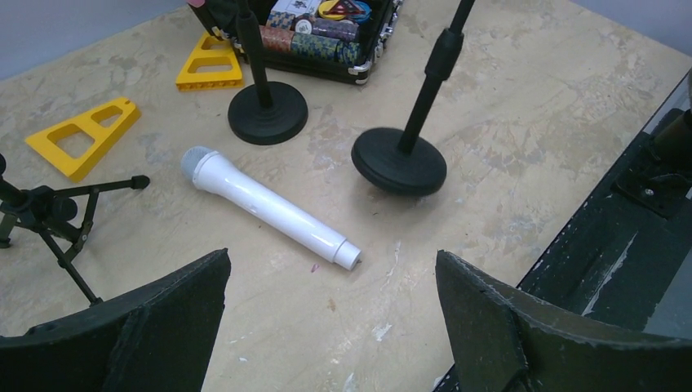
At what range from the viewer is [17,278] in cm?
36.5

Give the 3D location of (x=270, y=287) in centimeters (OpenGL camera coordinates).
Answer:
(-8.5, -9.3, -36.9)

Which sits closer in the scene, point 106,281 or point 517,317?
point 517,317

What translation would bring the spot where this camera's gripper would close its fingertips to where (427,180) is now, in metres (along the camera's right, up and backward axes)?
(0.085, 0.044, -0.211)

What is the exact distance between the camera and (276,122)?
0.47 m

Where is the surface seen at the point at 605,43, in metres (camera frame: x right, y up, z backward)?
(0.439, 0.269, -0.600)

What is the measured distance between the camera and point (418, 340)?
34.6 centimetres

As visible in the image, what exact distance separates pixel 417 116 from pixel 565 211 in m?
0.23

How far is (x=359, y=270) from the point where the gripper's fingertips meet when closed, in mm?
239

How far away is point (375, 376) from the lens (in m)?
0.33

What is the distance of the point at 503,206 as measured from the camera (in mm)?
427

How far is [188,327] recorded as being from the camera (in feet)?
0.35

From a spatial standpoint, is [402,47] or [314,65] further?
[402,47]

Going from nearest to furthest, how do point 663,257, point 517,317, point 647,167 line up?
point 517,317 < point 663,257 < point 647,167

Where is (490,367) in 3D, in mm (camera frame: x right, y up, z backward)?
(37, -45, -92)

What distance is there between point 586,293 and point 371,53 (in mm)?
407

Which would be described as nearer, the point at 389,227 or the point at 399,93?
the point at 389,227

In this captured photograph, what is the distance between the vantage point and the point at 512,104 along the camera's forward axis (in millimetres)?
517

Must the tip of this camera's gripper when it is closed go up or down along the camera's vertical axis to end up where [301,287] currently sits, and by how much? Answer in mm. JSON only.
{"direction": "down", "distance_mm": 68}

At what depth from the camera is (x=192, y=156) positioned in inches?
15.67

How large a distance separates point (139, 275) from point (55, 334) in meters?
0.35

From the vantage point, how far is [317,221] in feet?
1.25

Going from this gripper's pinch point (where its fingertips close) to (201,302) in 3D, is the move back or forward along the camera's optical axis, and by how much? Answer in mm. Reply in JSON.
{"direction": "back", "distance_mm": 31}

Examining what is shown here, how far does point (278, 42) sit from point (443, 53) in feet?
1.01

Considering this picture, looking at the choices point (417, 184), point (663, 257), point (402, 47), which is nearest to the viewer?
point (417, 184)

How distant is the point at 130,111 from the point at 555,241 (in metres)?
0.56

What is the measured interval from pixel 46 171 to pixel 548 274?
0.61 metres
